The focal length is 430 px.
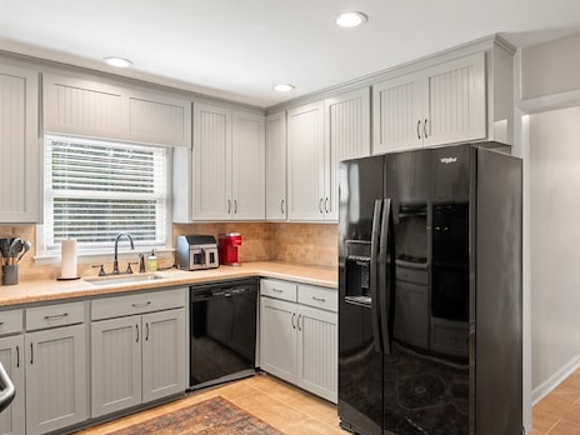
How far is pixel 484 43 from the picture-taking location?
8.41 feet

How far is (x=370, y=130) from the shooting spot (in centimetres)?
336

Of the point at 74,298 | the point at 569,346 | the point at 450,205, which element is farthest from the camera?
the point at 569,346

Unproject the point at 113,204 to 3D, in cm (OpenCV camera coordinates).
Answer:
(-152, -11, 388)

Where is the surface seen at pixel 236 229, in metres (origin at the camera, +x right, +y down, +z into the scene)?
(-0.55, 0.13, 4.61)

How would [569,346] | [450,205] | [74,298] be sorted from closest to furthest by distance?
1. [450,205]
2. [74,298]
3. [569,346]

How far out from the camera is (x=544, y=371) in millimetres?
3334

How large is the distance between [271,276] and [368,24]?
214cm

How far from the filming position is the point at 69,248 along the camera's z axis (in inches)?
133

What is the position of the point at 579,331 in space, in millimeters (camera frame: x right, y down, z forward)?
(2824, 1117, 3956)

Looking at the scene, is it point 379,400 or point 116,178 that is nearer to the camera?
point 379,400

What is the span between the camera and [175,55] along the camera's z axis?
10.0 ft

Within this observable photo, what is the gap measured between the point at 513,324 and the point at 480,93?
1.44 metres

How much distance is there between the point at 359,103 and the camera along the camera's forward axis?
344 cm

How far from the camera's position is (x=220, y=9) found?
2.35m

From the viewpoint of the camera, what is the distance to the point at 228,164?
4.18 metres

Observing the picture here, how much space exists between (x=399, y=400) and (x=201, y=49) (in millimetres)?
2567

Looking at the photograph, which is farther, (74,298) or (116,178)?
(116,178)

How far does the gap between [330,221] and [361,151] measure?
68cm

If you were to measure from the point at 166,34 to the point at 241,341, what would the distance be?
2465mm

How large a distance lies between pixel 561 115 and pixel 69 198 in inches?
167

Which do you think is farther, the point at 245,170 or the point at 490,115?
the point at 245,170

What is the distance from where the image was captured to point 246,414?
3.13m
